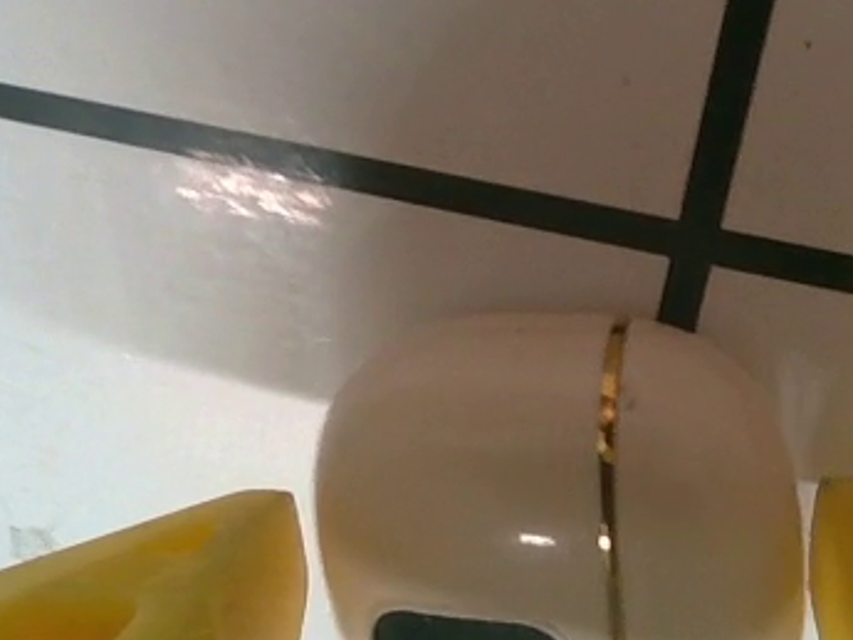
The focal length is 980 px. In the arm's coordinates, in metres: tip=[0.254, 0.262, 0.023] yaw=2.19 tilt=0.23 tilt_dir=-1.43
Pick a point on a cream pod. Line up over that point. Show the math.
Cream pod: pixel (532, 438)
Where the gripper would land: (552, 536)
Offset right in the picture ≈ 0.000 m
Offset up in the picture ≈ 0.016 m
Picture right, in the arm's axes = (cos(yaw), sin(yaw)) = (cos(2.19), sin(2.19)) = (-0.580, 0.814)
Picture up, in the arm's axes = (-sin(yaw), cos(yaw)) = (-0.814, -0.580)
Move = offset right × picture right + offset up × picture up = 0.000 × (-0.580, 0.814) + 0.016 × (-0.814, -0.580) = (-0.013, -0.009) m
Goal = tip + move = (0.254, 0.262) + (-0.013, -0.009) = (0.241, 0.253) m
Length of the move = √((-0.013)² + (-0.009)²) = 0.016 m
Lined up before the move (within 0.02 m)? 0.016 < 0.02, so yes
